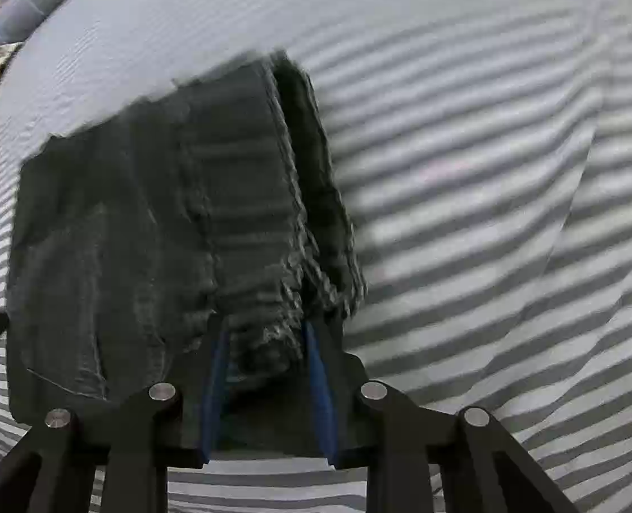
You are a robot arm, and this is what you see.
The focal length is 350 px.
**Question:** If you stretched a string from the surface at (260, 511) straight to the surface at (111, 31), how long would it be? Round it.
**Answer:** About 54 cm.

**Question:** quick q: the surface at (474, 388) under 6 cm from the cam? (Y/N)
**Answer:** N.

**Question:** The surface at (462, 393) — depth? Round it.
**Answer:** About 13 cm.

